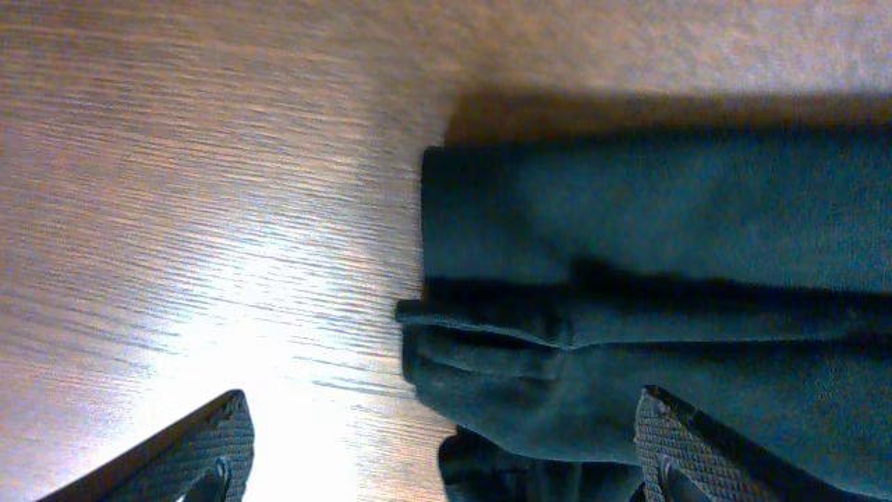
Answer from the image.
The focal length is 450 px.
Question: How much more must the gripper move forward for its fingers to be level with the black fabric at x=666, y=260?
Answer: 4.0 cm

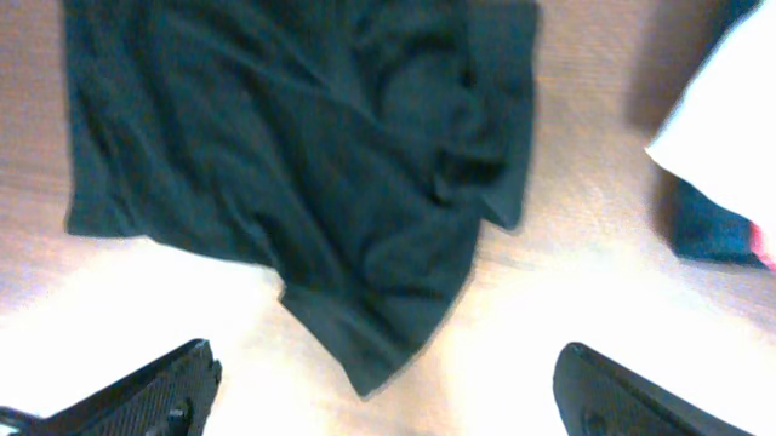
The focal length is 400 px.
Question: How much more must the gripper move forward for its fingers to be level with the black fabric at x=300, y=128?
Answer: 32.7 cm

